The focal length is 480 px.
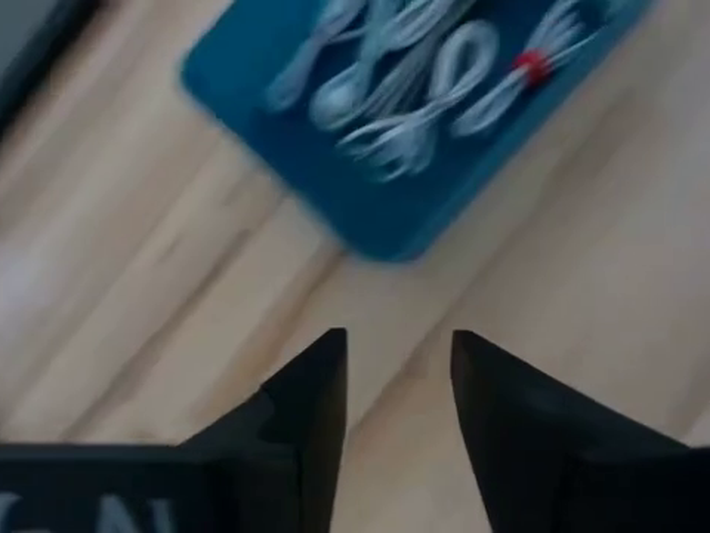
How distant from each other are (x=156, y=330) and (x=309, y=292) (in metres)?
0.119

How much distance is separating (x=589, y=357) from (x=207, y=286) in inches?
9.98

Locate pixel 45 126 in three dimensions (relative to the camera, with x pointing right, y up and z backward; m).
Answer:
(-0.257, 0.116, -0.399)

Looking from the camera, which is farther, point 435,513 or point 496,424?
point 435,513

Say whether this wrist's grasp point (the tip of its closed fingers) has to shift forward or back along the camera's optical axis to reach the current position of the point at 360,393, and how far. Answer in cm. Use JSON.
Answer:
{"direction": "forward", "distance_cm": 19.5}

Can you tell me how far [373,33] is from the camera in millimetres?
325

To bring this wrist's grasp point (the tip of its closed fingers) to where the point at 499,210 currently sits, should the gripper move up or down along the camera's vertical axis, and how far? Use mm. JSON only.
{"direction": "up", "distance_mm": 55}

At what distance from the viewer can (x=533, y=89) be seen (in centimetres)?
29.7

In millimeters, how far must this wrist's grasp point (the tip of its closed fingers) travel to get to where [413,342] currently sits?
196

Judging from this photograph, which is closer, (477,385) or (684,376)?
(477,385)

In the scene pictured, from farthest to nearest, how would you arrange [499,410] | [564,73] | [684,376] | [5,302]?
[5,302]
[564,73]
[684,376]
[499,410]

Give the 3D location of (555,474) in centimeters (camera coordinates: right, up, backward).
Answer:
(2.6, -2.7, -6.2)

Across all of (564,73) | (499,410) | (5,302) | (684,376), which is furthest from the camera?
(5,302)

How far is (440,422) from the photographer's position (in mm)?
290

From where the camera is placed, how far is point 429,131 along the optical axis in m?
0.312

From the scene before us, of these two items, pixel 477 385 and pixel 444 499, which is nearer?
pixel 477 385

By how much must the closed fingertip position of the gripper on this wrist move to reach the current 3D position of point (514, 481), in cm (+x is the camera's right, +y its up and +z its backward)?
(1.3, -1.3, 3.6)

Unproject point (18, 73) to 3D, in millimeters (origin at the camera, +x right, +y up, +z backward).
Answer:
(-280, 161, -400)

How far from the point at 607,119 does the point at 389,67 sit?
0.468ft

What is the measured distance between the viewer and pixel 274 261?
33.3cm

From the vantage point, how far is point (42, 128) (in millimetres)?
399

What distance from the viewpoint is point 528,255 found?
29.3cm

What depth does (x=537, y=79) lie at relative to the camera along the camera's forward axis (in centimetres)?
29.4

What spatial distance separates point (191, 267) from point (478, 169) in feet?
0.689

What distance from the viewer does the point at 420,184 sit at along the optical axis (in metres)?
0.309

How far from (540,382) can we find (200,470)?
0.198 ft

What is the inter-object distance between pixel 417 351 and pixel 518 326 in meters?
0.063
